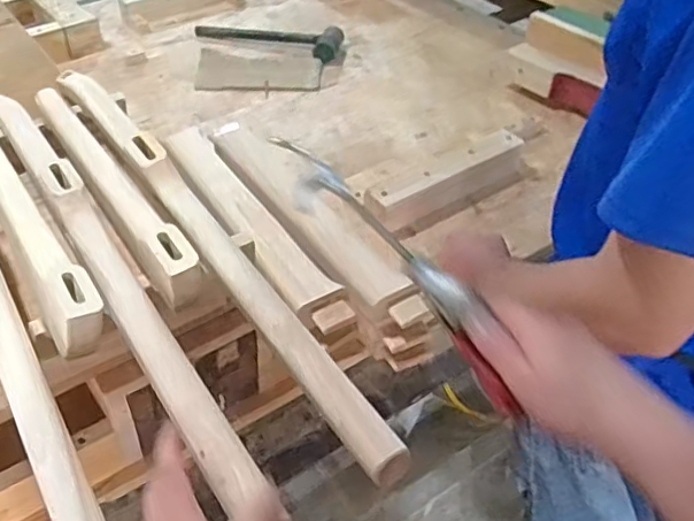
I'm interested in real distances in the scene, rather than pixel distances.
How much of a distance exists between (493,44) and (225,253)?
1.06 meters

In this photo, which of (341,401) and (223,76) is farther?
(223,76)

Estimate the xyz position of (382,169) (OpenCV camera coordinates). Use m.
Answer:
(0.052, -0.149, 1.080)

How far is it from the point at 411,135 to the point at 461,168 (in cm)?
21.2

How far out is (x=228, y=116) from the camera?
1193mm

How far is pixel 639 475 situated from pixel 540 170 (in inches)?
29.97

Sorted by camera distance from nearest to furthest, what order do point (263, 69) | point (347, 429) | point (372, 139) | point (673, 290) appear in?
point (347, 429), point (673, 290), point (372, 139), point (263, 69)

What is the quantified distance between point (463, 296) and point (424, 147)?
0.70 metres

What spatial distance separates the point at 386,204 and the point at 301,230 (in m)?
0.24

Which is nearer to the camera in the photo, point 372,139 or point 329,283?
point 329,283

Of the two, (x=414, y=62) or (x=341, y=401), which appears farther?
(x=414, y=62)

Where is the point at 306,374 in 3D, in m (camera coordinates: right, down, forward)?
(-0.034, 0.086, 0.510)

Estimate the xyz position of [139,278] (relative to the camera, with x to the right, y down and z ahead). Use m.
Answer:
(-0.191, 0.016, 0.585)

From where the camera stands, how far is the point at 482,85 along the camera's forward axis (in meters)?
1.30

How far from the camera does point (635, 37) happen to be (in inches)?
22.79

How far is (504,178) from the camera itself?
1.08 metres

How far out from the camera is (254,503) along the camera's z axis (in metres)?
0.42

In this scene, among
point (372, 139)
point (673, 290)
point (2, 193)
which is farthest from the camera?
point (372, 139)

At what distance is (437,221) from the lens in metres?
0.98

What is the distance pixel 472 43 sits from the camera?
1440mm

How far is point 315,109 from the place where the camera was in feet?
3.97

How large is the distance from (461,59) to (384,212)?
594 mm

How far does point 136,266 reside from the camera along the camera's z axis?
594 mm
